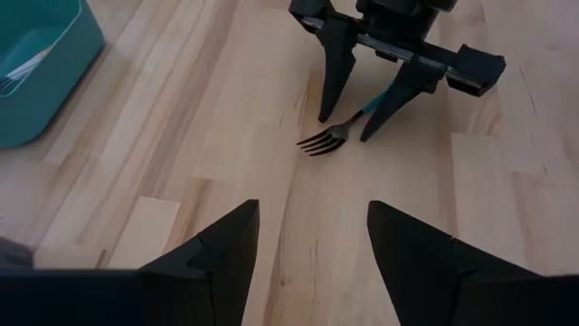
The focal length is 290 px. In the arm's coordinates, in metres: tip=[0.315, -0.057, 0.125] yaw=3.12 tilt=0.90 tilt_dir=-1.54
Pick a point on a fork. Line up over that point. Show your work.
Fork: pixel (328, 140)
Spot straight below the gripper: (315, 281)
Offset right in the picture ≈ 0.017 m
Offset up in the picture ≈ 0.121 m
Picture right, in the arm's axes = (cos(yaw), sin(yaw)) = (cos(3.12), sin(3.12)) = (-1.000, 0.022)
Picture up, in the arm's axes = (-sin(yaw), cos(yaw)) = (-0.022, -1.000)
Move = offset right × picture right + offset up × picture up = 0.017 × (-1.000, 0.022) + 0.121 × (-0.022, -1.000) = (-0.020, -0.121) m
Target = tip + move = (0.315, -0.057) + (-0.020, -0.121) = (0.295, -0.178) m
Length of the move = √((-0.020)² + (-0.121)²) = 0.123 m
Lined up already (within 0.02 m)? 0.123 ≥ 0.02, so no
